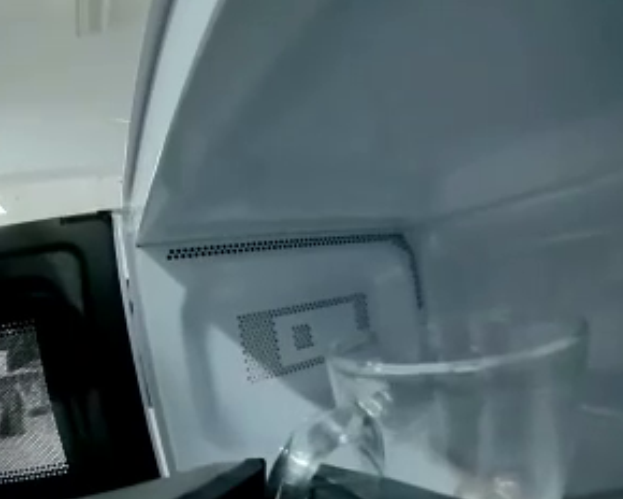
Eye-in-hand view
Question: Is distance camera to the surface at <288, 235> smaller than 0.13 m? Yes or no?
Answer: No.

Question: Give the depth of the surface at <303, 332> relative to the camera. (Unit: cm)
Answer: 25.2 cm.

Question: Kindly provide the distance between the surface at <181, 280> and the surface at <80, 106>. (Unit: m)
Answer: 2.834 m.

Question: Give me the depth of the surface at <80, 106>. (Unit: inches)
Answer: 83.9 in.

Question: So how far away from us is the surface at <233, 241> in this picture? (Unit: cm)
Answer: 21.9 cm.

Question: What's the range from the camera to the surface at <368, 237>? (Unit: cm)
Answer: 29.8 cm.

